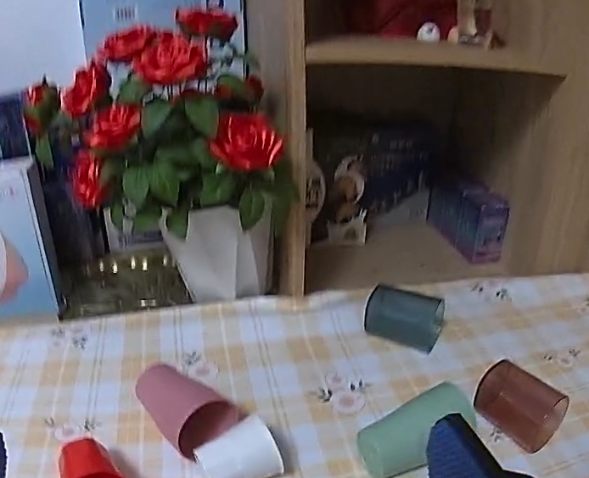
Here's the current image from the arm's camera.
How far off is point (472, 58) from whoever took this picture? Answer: approx. 25.3 inches
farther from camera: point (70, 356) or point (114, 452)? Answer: point (70, 356)
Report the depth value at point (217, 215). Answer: approx. 25.8 inches
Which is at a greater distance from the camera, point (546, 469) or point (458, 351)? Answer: point (458, 351)
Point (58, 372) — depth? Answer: approx. 23.4 inches
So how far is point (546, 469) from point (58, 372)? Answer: approx. 23.2 inches
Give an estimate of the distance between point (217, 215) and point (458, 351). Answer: approx. 14.3 inches
